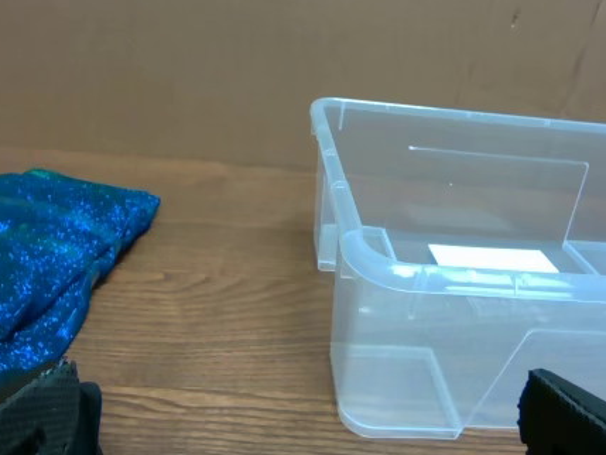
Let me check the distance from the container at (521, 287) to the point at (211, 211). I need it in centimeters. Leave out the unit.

35.6

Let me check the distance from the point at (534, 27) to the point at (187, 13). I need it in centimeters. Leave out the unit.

41.4

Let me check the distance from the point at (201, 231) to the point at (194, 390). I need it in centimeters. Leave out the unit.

19.8

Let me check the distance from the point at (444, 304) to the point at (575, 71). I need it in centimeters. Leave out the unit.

51.6

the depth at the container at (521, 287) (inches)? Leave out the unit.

8.0

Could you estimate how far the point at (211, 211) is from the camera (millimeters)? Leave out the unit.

497

